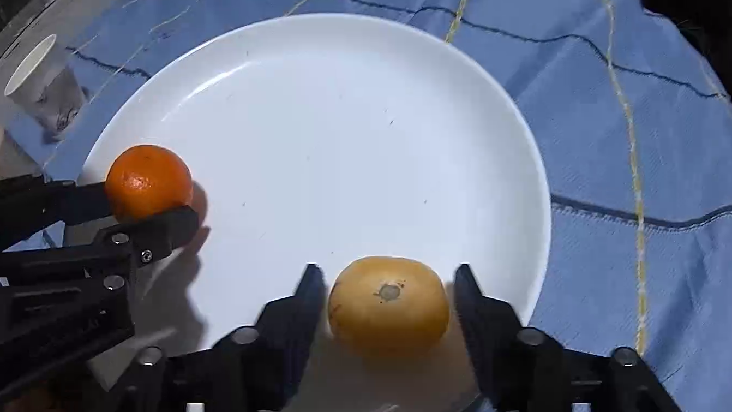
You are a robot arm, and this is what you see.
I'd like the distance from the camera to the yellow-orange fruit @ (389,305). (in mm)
Estimated at 103 mm.

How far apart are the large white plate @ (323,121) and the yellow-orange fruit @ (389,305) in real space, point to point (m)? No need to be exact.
Roughly 0.12 m in a straight line.

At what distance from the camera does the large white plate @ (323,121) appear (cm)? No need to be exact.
Roughly 19 cm.

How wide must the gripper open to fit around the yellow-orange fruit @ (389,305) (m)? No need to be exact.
Just about 0.04 m.

